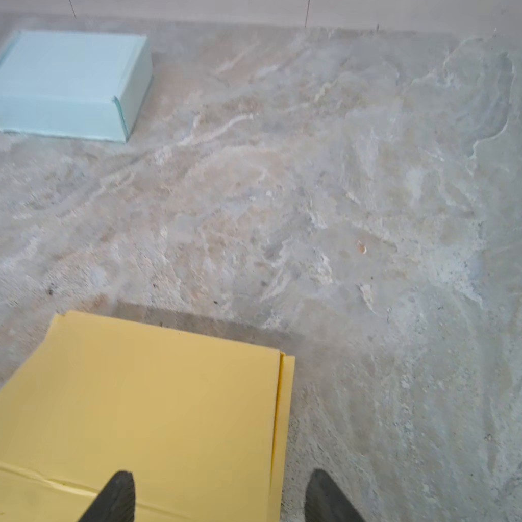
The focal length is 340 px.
fingertips to the pale blue folded box seen at x=65, y=87 = 38 centimetres
jaw tips to the lid seen at x=145, y=404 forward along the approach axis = 8 centimetres
L/R offset from the fingertips to the lid seen at x=145, y=404 = Left by 3 centimetres
